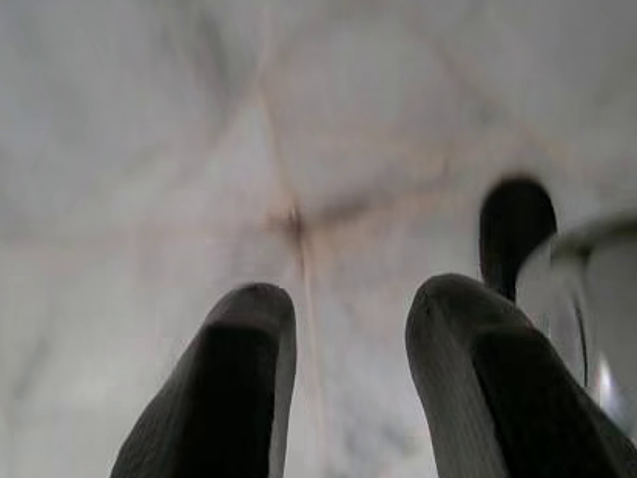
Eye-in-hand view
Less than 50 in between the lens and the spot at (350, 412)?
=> yes
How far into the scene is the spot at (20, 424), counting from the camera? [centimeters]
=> 75.5 cm
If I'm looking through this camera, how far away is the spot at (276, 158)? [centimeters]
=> 66.5 cm
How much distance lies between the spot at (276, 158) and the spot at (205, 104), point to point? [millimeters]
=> 97 mm
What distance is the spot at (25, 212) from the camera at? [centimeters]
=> 73.1 cm
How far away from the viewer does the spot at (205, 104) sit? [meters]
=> 0.673 m
